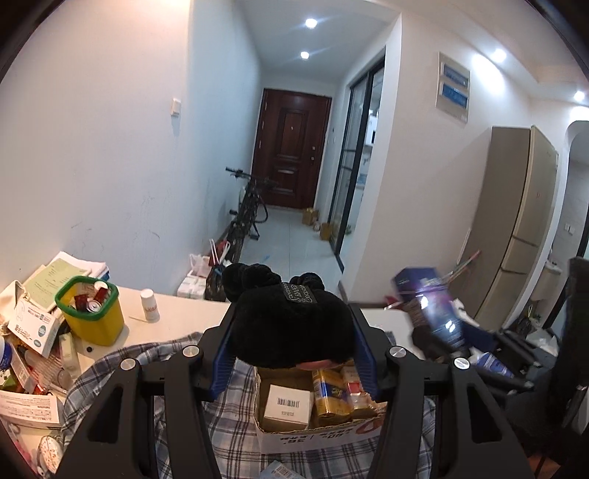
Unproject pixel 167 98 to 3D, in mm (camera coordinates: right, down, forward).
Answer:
(-624, -739, 801)

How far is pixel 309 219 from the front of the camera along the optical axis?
136.09 inches

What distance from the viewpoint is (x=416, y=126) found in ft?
3.853

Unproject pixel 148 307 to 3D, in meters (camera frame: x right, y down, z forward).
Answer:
(-0.289, 0.116, 0.373)

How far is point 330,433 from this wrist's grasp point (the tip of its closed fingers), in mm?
186

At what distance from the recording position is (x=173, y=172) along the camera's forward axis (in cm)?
110.9

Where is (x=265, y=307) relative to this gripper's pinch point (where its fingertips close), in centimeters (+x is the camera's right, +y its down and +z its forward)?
(-1.2, -1.0, -3.7)

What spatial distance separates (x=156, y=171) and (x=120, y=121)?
38.3 centimetres

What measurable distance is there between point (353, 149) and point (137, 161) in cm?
219.7

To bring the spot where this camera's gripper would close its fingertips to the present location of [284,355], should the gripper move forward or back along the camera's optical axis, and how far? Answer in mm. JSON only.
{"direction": "back", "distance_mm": 43}

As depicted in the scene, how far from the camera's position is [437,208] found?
1.408m

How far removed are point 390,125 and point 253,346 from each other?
5.029 feet

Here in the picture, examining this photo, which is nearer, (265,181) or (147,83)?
(147,83)

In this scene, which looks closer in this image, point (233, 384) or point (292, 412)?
point (292, 412)

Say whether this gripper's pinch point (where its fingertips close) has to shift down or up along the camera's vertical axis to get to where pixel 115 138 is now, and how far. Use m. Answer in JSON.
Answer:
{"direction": "up", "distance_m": 0.437}

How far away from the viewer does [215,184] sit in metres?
1.957

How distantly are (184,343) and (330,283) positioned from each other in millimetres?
1825

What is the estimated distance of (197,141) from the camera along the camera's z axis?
133.0 centimetres

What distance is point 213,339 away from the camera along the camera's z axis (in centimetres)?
8.0

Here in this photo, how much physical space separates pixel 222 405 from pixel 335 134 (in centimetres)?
347.4

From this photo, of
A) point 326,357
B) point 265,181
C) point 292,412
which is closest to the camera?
point 326,357

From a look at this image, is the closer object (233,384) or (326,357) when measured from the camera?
(326,357)

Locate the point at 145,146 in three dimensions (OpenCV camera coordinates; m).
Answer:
(-0.659, -0.452, 0.770)

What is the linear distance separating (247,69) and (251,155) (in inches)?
63.38

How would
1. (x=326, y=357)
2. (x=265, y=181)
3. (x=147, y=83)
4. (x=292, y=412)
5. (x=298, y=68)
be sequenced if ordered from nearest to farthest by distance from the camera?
(x=326, y=357) → (x=292, y=412) → (x=147, y=83) → (x=265, y=181) → (x=298, y=68)

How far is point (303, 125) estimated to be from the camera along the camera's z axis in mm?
3525

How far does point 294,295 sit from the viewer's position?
10.5 cm
